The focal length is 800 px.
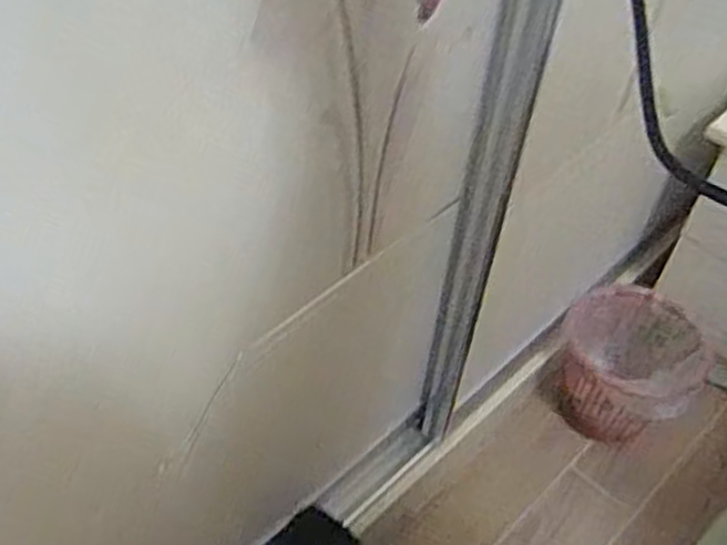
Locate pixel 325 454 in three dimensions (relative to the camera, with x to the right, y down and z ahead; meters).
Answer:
(-0.052, 0.247, 1.057)

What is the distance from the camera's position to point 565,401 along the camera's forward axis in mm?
1401

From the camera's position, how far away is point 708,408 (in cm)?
139.2

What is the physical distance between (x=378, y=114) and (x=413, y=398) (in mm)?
525

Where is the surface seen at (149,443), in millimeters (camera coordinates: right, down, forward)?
(-221, 176, 800)

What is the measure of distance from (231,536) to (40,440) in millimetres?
374

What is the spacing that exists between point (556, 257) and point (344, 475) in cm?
48.0

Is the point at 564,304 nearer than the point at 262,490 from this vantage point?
No

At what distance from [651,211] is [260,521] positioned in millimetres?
746

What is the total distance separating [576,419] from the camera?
4.565 ft

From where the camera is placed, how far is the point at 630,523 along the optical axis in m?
1.215

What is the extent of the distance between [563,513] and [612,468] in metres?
0.142

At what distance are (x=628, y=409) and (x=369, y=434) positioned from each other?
0.410 meters

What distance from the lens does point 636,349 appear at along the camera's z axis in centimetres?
135.2

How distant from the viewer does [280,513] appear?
1.031m

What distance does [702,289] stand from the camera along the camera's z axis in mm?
1316

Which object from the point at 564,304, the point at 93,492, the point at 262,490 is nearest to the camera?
the point at 93,492

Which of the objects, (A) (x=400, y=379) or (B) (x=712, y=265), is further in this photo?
(B) (x=712, y=265)

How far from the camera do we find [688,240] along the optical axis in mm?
1289

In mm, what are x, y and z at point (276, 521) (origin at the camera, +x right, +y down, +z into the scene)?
(-116, 331, 1029)

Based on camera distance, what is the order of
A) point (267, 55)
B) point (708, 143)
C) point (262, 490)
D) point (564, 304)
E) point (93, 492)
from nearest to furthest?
1. point (267, 55)
2. point (93, 492)
3. point (262, 490)
4. point (708, 143)
5. point (564, 304)

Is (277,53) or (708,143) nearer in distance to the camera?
(277,53)

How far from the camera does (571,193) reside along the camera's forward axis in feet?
3.977
